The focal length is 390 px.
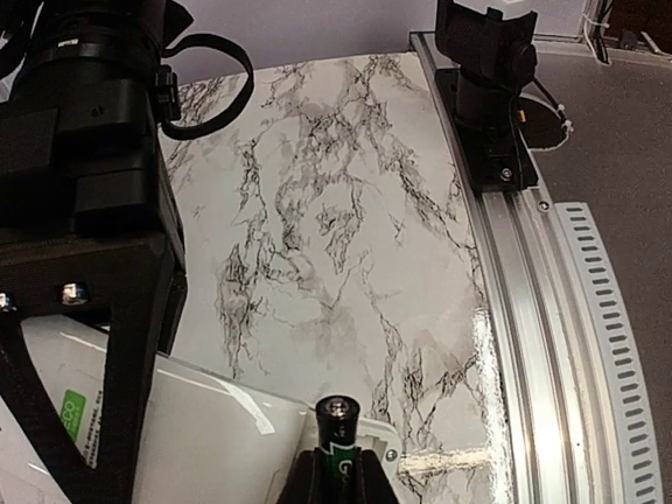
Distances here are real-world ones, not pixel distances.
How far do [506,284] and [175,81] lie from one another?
0.280 m

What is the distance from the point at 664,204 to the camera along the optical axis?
0.319m

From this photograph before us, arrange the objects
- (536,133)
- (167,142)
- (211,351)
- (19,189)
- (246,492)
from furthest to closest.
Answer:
1. (167,142)
2. (536,133)
3. (211,351)
4. (246,492)
5. (19,189)

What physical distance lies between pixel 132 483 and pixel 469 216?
0.326 meters

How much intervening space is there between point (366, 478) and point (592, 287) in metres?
0.303

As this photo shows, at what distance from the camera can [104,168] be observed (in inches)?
2.96

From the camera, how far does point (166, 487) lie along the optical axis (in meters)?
0.089

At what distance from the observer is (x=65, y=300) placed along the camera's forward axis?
80mm

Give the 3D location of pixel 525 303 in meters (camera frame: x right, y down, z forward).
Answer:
(0.153, 0.041, 0.292)

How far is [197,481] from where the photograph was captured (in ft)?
0.303

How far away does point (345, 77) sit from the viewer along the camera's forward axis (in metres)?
0.475

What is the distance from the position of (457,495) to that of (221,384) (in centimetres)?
21.4

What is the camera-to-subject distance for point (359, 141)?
0.406m

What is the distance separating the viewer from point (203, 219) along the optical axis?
37.8cm

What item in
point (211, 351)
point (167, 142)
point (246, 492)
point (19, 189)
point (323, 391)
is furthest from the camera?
point (167, 142)

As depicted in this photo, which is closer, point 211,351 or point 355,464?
point 355,464

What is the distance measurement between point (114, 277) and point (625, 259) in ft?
1.261

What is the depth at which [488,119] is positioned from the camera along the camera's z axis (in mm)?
361

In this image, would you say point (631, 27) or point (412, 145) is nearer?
point (412, 145)

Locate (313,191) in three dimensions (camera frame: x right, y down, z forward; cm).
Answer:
(-2.2, -5.8, 37.7)

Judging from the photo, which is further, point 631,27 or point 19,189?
point 631,27

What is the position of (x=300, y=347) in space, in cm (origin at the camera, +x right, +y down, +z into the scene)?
(-2.8, 7.3, 29.8)

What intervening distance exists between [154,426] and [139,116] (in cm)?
7.9
